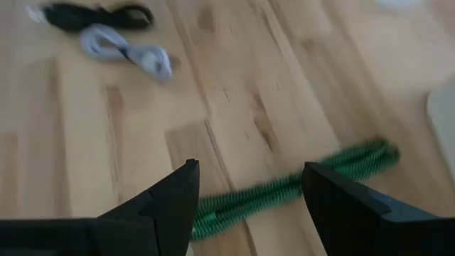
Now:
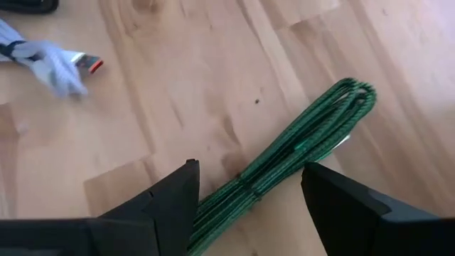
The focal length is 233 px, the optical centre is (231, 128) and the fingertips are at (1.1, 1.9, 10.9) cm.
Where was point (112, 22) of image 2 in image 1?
[185, 36]
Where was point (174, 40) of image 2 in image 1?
[225, 48]
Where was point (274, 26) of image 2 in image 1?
[290, 43]
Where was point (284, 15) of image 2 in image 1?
[296, 36]
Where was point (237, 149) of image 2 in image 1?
[264, 115]
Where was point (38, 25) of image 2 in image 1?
[136, 37]
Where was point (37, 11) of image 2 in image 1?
[138, 28]
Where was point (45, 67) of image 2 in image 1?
[152, 59]
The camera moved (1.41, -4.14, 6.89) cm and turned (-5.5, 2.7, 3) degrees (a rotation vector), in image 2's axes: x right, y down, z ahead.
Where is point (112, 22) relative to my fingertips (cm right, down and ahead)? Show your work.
In image 1: (185, 36)
Lens distortion: small
Corrected for the turn = (185, 36) rotated by (5.5, -2.7, -3) degrees = (166, 11)
Shift in x = 166 − 112 = 54 px
Pixels from centre = 166 − 231 = -65 px
Depth = (focal length × move right − pixels from centre × move ahead) / shift = (233 × 1.41 − (-65) × 6.89) / 54 = (328.53 − (-447.85)) / 54 = 776.38 / 54 = 14.4 cm
Right of the camera ≈ -7.5 cm
Down from the camera ≈ -6.7 cm
Offset = (right, down, depth) − fingertips = (-7.5, -6.7, 14.4) − (1.1, 1.9, 10.9) = (-8.6, -8.6, 3.5) cm
Would closing now pinch that exact spot? no
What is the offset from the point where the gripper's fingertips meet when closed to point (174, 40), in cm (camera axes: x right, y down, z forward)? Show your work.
In image 1: (225, 48)
Lens distortion: small
Corrected for the turn = (225, 48) rotated by (5.5, -2.7, -3) degrees = (209, 23)
Shift in x = 209 − 174 = 35 px
Pixels from centre = 209 − 231 = -22 px
Depth = (focal length × move right − pixels from centre × move ahead) / shift = (233 × 1.41 − (-22) × 6.89) / 35 = (328.53 − (-151.58)) / 35 = 480.11 / 35 = 13.7 cm
Right of the camera = (x − centre x) × depth / focal length = (174 − 231) × 13.7 / 233 = -3.4 cm
Down from the camera = (y − centre y) × depth / focal length = (40 − 128) × 13.7 / 233 = -5.2 cm
Offset = (right, down, depth) − fingertips = (-3.4, -5.2, 13.7) − (1.1, 1.9, 10.9) = (-4.5, -7.1, 2.8) cm
Would closing now pinch that exact spot? no
